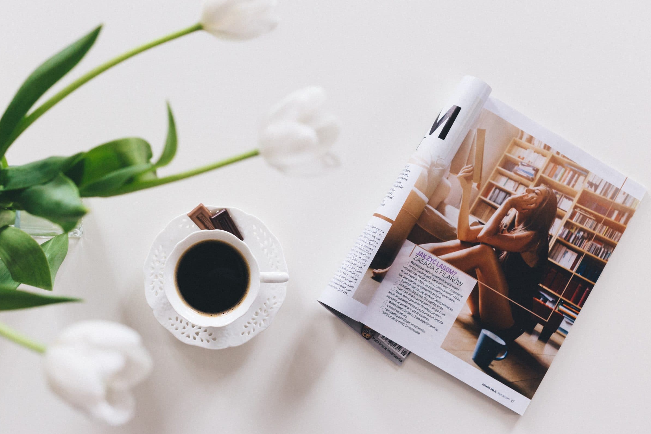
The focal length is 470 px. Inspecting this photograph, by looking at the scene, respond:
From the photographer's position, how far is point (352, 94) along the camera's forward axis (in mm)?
658

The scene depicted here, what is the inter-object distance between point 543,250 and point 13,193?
62 centimetres

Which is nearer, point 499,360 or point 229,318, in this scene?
point 229,318

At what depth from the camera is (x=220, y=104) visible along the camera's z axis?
2.11ft

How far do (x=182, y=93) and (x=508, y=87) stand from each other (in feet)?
1.50

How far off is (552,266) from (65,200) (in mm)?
606

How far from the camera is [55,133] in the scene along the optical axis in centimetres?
62

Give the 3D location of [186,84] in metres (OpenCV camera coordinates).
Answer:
(-0.19, -0.18, 0.64)

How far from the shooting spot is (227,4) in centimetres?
29

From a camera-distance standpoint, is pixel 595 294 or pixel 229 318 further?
pixel 595 294

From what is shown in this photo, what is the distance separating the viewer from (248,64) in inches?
25.4

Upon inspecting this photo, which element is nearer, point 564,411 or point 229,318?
point 229,318

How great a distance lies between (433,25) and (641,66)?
316mm

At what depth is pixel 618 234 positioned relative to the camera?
0.67 m

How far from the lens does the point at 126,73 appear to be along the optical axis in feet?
2.07

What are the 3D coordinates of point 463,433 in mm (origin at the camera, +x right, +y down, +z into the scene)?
(192, 301, 657)

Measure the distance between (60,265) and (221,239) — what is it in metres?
0.19

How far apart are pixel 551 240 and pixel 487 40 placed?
30cm

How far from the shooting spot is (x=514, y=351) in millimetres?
656

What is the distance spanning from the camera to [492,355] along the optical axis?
65 cm

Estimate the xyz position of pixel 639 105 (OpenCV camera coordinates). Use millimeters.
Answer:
(462, -164, 690)
